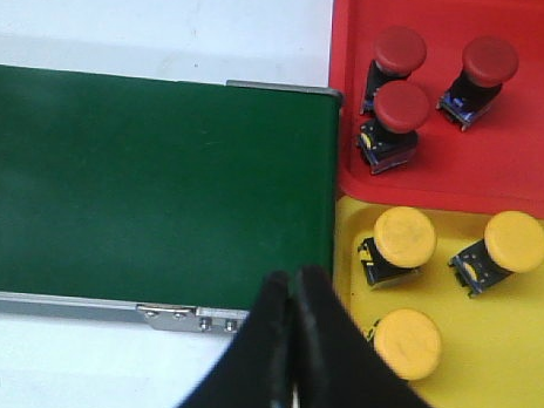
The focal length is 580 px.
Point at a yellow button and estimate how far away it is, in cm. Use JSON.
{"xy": [517, 242], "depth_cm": 34.3}
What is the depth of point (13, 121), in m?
0.366
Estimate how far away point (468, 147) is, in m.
0.451
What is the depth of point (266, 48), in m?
0.486
